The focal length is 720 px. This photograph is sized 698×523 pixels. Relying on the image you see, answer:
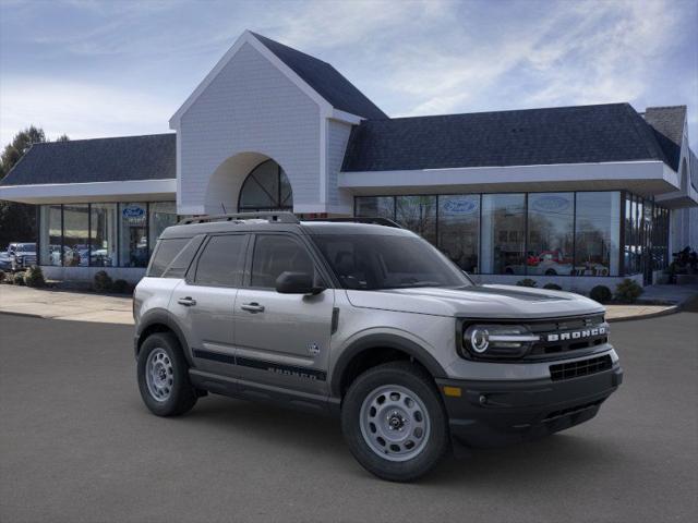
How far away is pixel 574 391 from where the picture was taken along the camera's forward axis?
5133 mm

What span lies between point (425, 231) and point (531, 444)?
1803 centimetres

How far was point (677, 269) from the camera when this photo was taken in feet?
103

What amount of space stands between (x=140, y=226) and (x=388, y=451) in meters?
25.0

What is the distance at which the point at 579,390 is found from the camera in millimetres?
5184

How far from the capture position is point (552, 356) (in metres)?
5.10

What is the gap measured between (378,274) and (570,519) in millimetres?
2451

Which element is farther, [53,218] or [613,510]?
[53,218]

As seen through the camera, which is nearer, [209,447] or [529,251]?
[209,447]

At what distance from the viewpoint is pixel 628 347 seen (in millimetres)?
12391

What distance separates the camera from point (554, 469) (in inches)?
218

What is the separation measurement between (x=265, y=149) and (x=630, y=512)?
2025 cm

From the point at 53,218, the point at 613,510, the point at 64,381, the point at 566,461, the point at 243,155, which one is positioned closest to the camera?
the point at 613,510

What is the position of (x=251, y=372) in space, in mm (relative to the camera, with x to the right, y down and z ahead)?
(-858, 973, 6305)

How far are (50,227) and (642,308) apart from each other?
24158 mm

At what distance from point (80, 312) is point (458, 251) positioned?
472 inches

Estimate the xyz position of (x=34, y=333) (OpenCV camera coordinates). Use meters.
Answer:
(-6.33, 1.46, 14.42)

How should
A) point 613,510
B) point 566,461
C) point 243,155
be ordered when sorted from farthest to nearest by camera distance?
point 243,155, point 566,461, point 613,510

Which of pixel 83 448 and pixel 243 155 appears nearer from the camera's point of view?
pixel 83 448

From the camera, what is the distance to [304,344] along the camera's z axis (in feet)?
19.1

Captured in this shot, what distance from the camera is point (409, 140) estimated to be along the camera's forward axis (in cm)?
2333

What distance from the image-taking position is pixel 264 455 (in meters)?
5.89

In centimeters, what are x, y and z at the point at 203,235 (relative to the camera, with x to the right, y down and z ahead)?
(-148, -26, 730)
